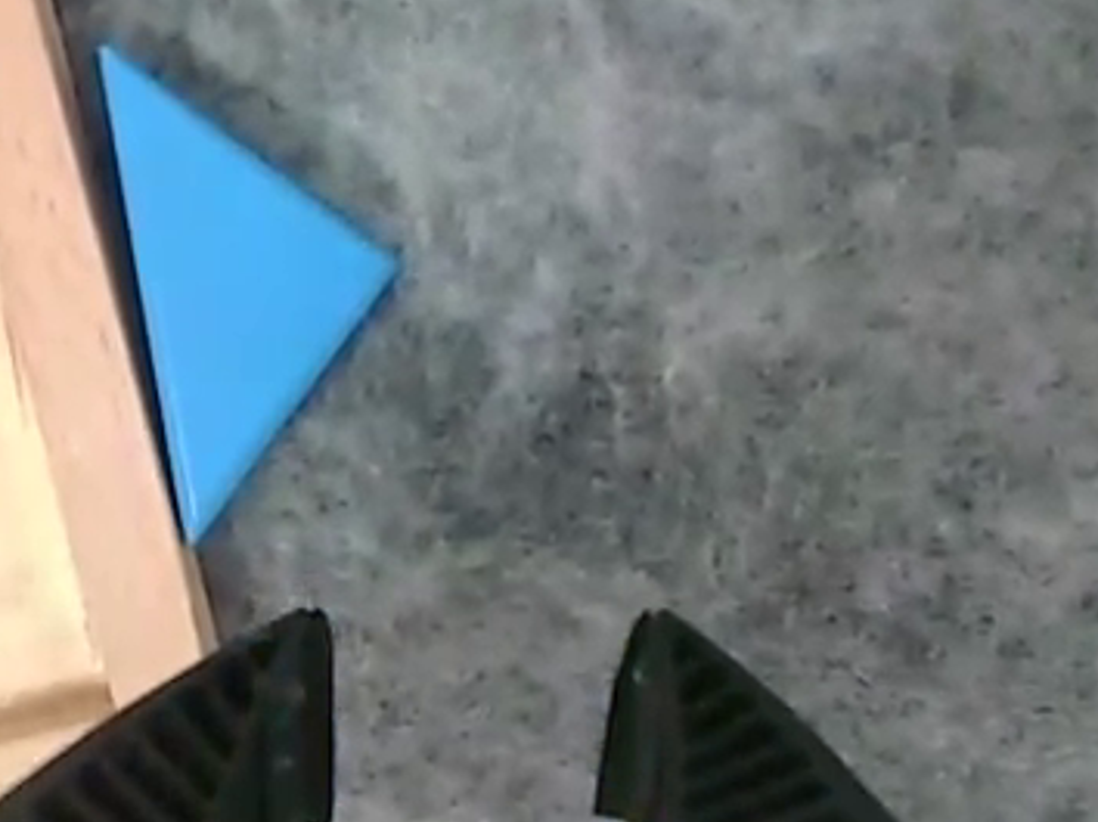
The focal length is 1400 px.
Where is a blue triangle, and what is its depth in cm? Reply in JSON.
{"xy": [227, 283], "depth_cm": 13.7}
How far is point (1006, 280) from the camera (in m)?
0.146
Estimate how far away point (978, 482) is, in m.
0.149
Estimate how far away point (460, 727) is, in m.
0.150
